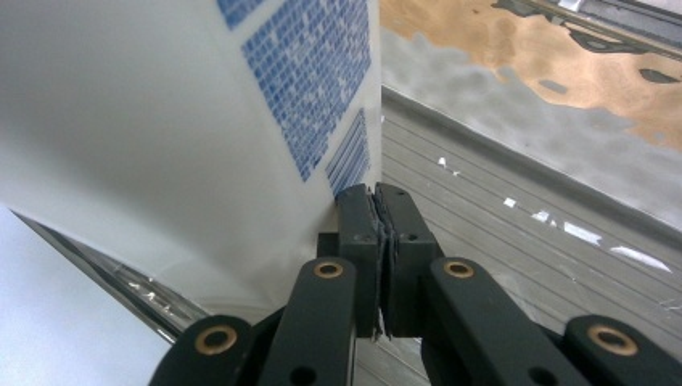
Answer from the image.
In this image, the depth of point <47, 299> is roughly 15.5 centimetres.
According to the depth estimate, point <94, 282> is 15.8 centimetres from the camera.
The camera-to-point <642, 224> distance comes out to 16.5 centimetres.
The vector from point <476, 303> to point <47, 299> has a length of 18.3 centimetres.
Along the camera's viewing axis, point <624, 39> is 11.8 centimetres out.
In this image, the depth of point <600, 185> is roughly 17.0 centimetres.
